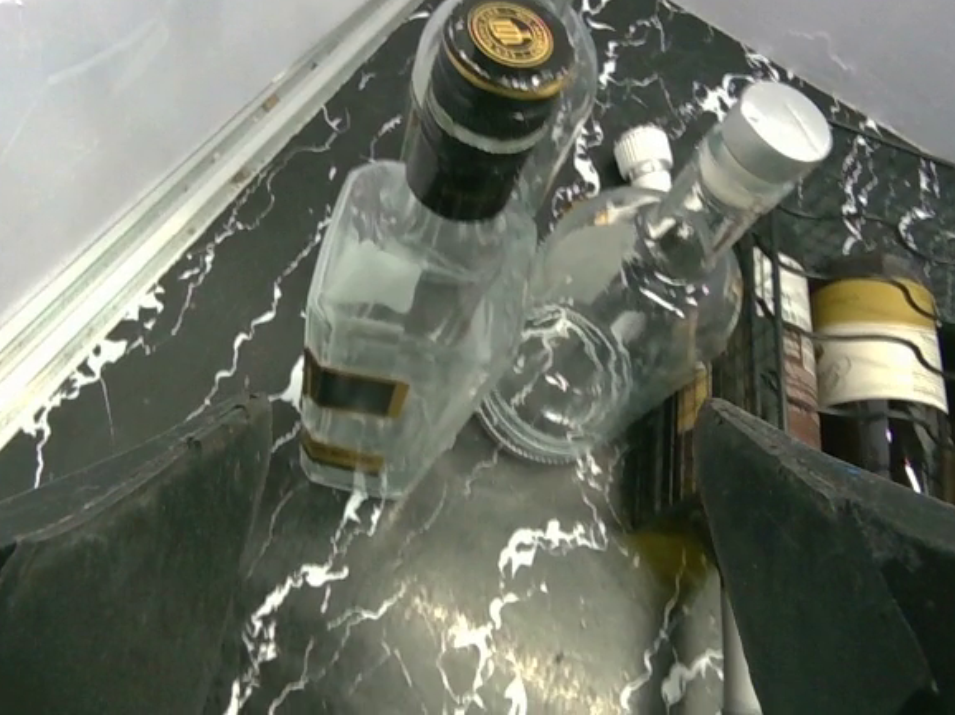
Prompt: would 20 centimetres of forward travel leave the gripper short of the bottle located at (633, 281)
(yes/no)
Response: No.

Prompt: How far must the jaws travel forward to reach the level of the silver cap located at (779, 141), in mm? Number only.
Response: 103

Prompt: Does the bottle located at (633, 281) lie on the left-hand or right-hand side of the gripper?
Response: right

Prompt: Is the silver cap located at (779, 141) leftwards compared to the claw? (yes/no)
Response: No.

